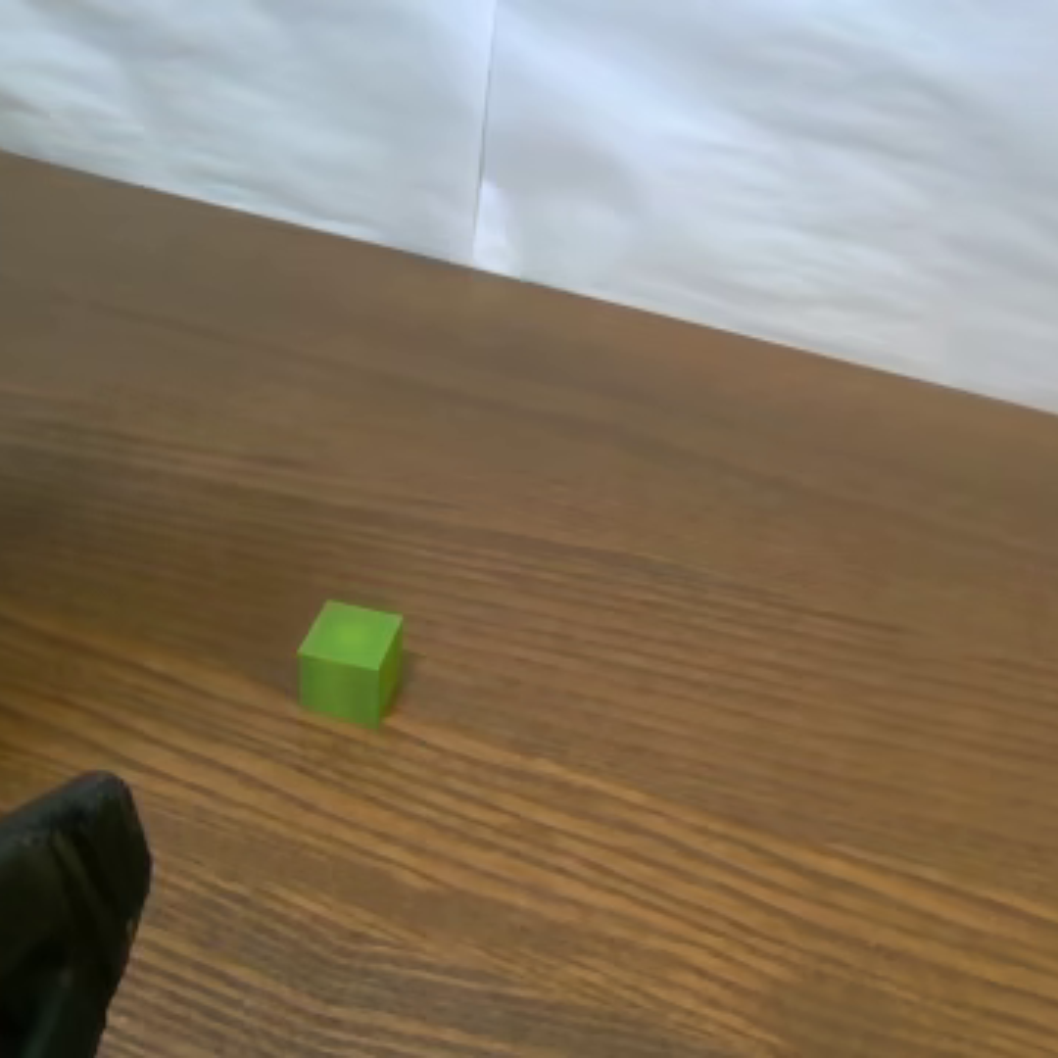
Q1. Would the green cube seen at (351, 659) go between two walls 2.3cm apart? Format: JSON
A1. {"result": false}

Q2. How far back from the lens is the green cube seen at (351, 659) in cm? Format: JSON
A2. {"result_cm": 30.5}

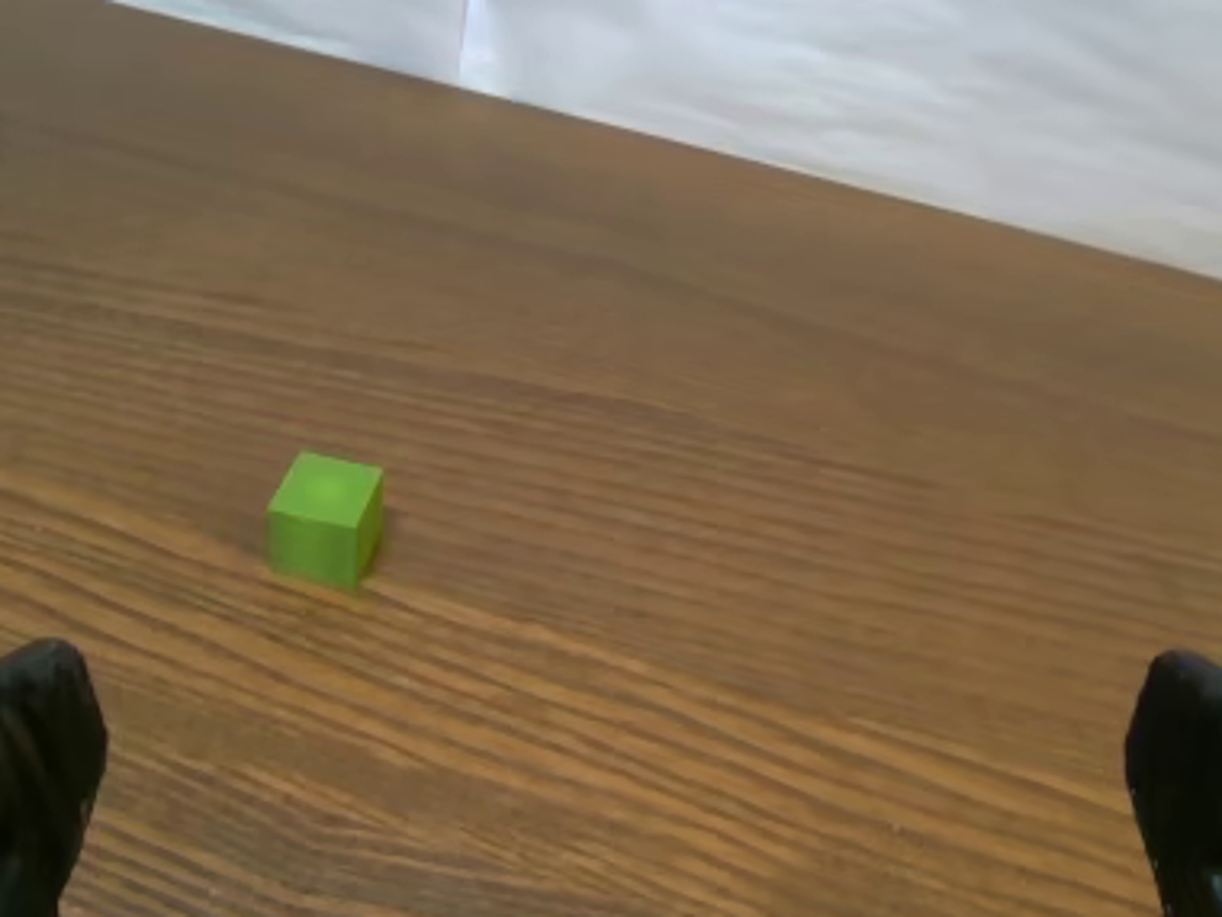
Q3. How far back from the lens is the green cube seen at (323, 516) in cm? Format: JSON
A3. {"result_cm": 30.5}

